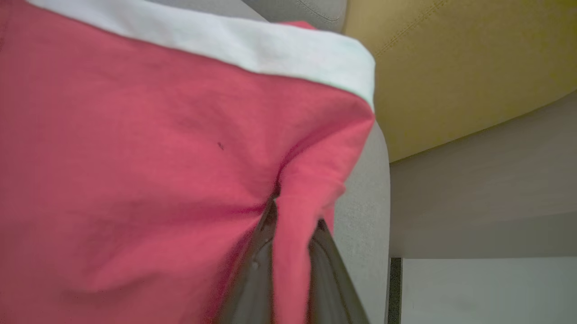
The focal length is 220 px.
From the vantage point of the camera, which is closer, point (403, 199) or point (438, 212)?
point (438, 212)

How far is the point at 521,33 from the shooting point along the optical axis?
0.280m

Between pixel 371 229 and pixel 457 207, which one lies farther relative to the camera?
pixel 457 207

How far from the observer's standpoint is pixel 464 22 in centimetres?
29.2

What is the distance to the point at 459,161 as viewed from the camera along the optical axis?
0.480 metres

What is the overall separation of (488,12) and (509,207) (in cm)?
32.1

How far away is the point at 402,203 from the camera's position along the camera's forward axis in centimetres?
56.6

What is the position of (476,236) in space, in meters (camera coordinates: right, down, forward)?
(0.378, 0.115, 0.438)

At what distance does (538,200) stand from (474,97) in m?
0.203

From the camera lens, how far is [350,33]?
43.5cm

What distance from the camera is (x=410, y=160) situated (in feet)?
1.889

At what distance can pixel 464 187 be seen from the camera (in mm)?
458

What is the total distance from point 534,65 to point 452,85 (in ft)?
0.354

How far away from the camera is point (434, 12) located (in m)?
0.304

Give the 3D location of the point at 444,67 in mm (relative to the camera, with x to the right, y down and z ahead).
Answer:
(247, -180, 344)

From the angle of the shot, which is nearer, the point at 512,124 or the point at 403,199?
the point at 512,124

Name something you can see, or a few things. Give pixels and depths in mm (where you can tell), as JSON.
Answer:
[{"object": "beige wall panel", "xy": [486, 179], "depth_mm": 430}, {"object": "garment", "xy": [157, 179]}]

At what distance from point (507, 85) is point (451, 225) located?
27.4 cm
